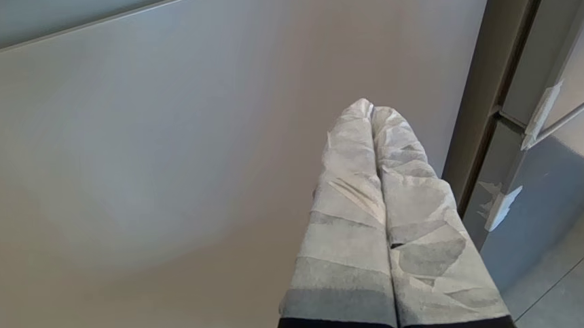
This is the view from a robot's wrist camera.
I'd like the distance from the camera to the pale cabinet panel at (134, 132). Approx. 0.31 metres
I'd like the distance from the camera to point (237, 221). Approx. 0.44 metres
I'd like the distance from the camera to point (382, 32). Approx. 0.38 metres
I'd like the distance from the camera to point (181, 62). Approx. 0.30 metres
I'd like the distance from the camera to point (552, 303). Approx. 1.13 metres
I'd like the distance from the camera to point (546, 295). Approx. 1.14 metres
